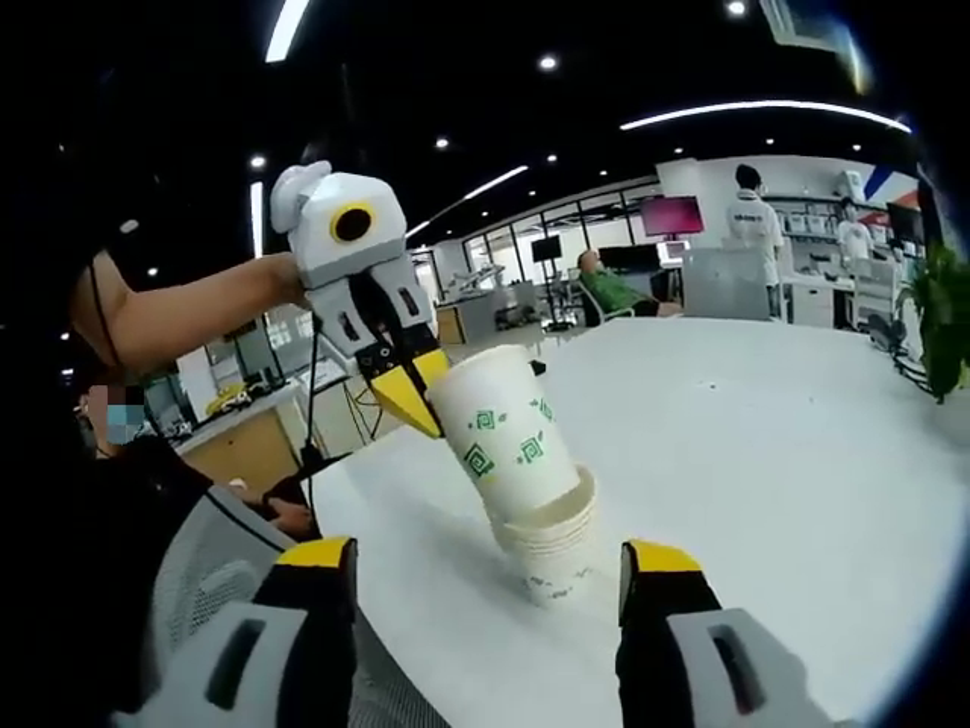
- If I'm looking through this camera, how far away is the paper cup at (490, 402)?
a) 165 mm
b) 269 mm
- a
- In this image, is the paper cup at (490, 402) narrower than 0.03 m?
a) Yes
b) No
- b
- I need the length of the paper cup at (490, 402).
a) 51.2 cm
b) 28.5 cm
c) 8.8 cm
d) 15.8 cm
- c
